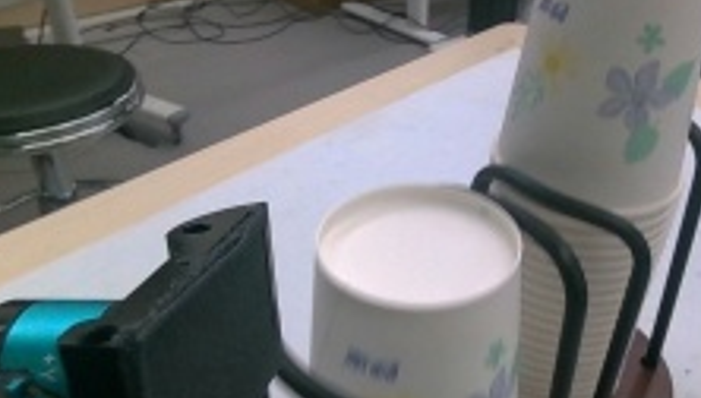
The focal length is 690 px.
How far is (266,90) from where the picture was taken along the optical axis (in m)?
2.115

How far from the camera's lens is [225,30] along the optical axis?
2.516 metres

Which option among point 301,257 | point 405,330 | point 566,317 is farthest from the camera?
point 301,257

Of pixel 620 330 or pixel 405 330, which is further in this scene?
pixel 620 330

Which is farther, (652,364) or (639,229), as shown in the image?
(652,364)

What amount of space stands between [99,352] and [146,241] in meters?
0.357

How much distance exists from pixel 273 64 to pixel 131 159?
0.656m

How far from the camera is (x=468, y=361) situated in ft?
0.552

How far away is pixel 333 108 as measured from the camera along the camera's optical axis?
1.954ft

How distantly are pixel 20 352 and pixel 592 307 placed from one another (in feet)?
0.659

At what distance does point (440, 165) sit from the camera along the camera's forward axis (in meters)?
0.480

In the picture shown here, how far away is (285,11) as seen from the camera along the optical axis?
2.694 m

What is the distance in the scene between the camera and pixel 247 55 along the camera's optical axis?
7.630ft

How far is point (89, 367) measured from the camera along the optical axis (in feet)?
0.233

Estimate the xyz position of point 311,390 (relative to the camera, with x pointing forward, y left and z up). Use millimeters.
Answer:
(150, 8, -41)

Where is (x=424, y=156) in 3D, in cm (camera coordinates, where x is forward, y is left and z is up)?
(49.2, -5.4, 3.0)

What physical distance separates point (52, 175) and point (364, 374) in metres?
1.199

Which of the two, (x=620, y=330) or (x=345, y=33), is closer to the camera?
(x=620, y=330)

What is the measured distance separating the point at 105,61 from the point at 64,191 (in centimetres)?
24.9

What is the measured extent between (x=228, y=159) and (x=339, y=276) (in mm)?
370

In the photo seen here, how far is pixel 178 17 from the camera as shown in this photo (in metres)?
2.604

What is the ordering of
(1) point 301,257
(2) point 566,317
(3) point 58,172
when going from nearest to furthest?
1. (2) point 566,317
2. (1) point 301,257
3. (3) point 58,172

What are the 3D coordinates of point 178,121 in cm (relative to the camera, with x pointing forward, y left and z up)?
(185.0, 42.1, 19.2)
